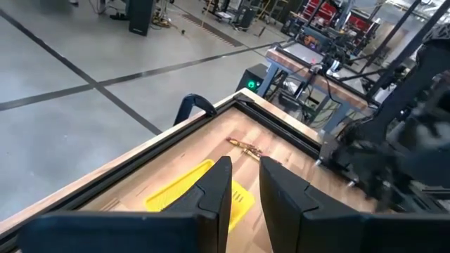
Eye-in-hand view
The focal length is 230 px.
Input: how far till the fingertips are even with the yellow bin at pixel 171,192
Give it in centimeters. Round it. Use a full sentence.
Output: The along-axis distance from the fingertips to the yellow bin at pixel 171,192 works out to 20 centimetres.
Input: Left/right offset of the yellow bin at pixel 171,192 with respect to the end effector? Give it in centimeters. Round it. Use a full sentence.
Output: To line the gripper up with the yellow bin at pixel 171,192, it needs to move 10 centimetres left.
